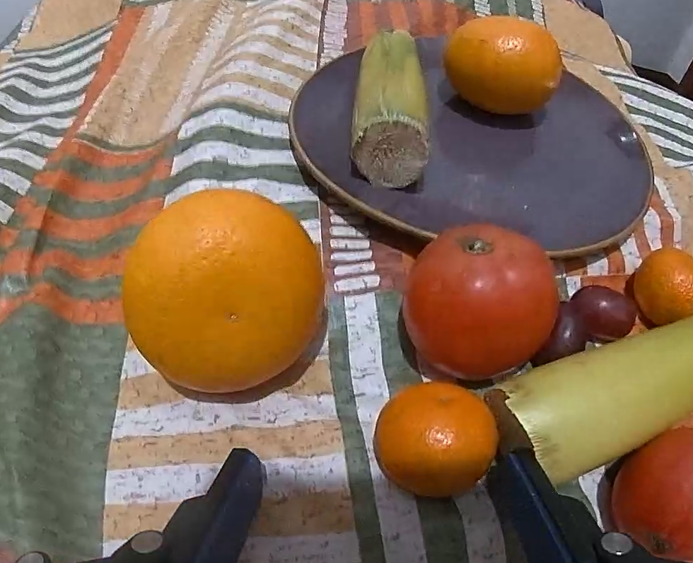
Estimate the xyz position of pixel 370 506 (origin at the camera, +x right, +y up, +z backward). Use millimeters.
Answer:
(6, -64, -112)

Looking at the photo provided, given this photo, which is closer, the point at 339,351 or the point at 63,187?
the point at 339,351

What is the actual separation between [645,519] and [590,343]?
0.074 m

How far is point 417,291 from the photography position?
0.129 meters

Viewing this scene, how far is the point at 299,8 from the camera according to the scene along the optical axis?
0.920 feet

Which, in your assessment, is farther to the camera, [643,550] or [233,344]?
[233,344]

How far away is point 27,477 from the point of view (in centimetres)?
10.2

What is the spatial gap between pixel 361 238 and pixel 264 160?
64mm

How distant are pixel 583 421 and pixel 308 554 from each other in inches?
3.39

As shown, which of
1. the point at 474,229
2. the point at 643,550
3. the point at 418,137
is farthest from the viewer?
the point at 418,137

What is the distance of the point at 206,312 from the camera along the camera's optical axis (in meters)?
0.108

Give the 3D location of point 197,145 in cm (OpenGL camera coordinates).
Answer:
(-7.3, 6.8, -19.9)

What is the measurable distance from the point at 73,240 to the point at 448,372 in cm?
18.0

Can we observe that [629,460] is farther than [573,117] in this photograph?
No

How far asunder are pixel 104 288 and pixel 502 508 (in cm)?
17.5

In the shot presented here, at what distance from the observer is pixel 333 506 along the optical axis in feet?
0.369

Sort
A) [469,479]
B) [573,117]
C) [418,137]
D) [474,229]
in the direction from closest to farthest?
[469,479], [474,229], [418,137], [573,117]

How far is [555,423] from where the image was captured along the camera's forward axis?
0.337 feet

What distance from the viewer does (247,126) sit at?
0.208 meters

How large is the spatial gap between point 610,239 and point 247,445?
16.3 cm

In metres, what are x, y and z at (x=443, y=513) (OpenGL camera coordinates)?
(0.027, -0.066, -0.109)

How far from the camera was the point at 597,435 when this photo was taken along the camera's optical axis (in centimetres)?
10.2

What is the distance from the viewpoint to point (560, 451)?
0.328 ft
